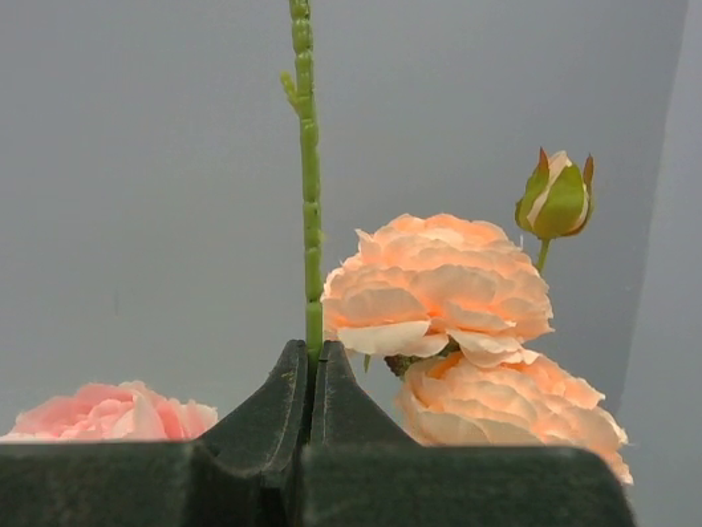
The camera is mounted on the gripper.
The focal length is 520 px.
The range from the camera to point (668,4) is 493 mm.
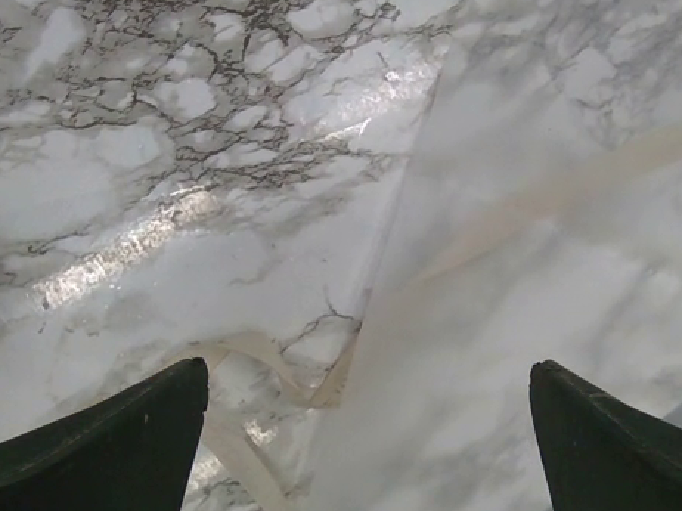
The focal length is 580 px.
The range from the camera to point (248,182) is 350 mm.
